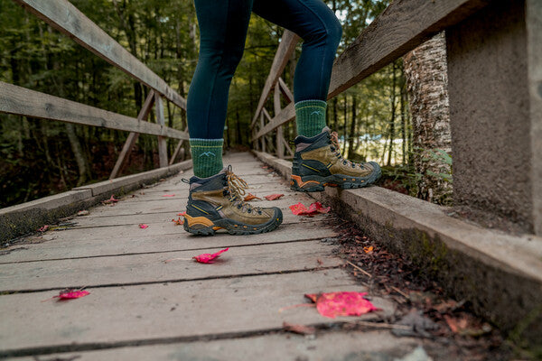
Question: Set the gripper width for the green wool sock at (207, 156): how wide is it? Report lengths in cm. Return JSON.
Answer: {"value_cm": 9.3}

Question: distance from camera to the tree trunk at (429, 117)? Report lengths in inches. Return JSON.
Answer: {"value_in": 72.5}

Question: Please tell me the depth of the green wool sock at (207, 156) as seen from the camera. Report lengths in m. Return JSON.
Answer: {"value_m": 1.186}

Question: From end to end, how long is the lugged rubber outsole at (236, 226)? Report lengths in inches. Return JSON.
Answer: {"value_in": 12.1}

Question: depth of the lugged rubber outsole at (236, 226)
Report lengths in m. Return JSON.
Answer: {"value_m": 1.185}

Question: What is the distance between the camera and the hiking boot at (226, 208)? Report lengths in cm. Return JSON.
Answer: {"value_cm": 119.3}

